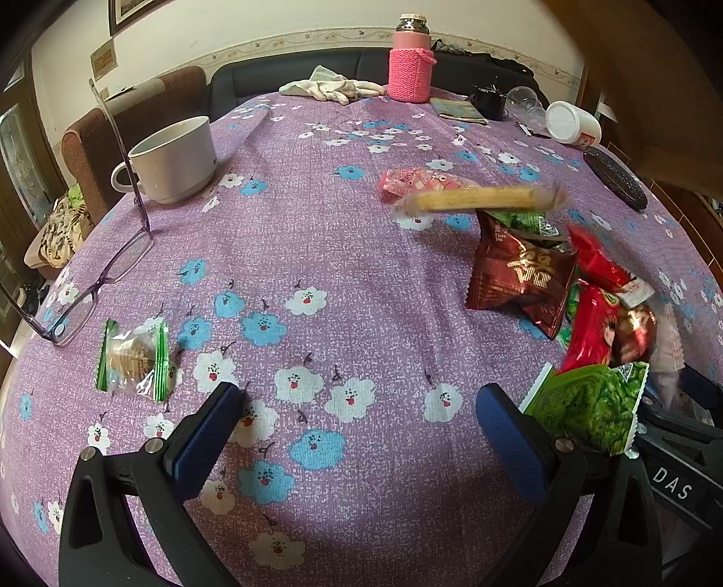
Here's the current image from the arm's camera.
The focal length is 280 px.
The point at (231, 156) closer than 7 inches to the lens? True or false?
false

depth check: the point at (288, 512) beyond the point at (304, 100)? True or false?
false

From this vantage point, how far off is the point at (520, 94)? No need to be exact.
14 inches

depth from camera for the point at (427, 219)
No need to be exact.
7 inches

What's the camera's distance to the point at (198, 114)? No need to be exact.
43 inches

